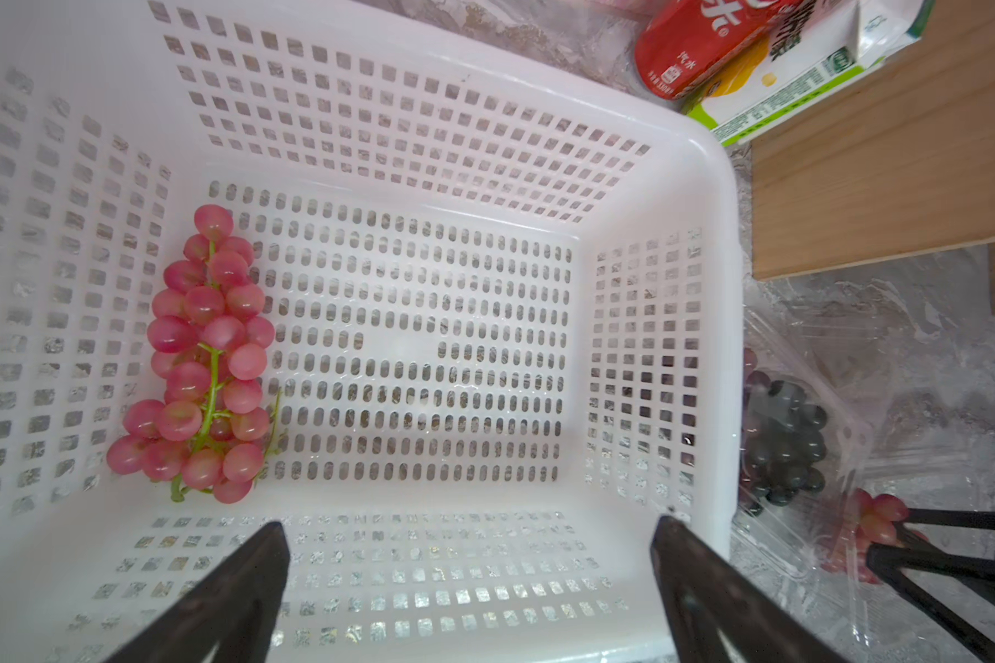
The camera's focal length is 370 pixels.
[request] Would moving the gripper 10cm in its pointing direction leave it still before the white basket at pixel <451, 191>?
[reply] Yes
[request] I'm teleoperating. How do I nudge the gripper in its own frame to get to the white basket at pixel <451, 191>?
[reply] It's 13mm to the left, 50mm up and 202mm forward in the gripper's frame.
